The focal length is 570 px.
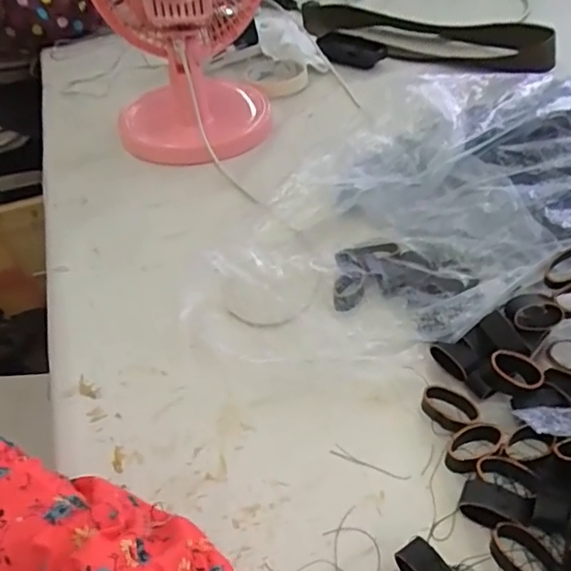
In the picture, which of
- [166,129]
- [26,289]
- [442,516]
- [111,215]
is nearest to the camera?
[442,516]

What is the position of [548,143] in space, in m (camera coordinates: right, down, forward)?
(0.252, -0.133, 0.554)

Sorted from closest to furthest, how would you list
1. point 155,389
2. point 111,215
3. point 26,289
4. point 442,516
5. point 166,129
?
point 442,516
point 155,389
point 111,215
point 166,129
point 26,289

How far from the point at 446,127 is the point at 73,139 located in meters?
0.46

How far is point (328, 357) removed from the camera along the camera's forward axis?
43.1 centimetres

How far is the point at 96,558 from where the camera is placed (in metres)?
0.24

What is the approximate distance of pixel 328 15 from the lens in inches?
39.26

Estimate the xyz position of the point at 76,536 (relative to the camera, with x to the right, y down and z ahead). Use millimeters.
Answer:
(-99, 120, 264)

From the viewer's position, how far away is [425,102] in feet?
1.82

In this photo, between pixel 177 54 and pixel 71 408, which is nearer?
pixel 71 408

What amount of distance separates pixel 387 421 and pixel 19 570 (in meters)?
0.24

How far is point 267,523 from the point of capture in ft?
1.14

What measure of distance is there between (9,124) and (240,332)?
91.4 centimetres

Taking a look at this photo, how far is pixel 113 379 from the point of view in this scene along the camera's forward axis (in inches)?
17.39

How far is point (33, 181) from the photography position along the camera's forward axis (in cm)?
133.1

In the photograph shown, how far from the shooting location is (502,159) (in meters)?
0.54

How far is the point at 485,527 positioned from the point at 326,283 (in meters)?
0.23

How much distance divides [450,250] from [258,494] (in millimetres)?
261

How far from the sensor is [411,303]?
456 mm

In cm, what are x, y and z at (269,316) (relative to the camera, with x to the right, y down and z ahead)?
(-1.3, 2.8, 48.3)

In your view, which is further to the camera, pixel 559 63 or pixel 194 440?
pixel 559 63

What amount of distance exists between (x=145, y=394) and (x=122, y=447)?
0.159 feet

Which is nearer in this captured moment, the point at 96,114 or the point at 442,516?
the point at 442,516
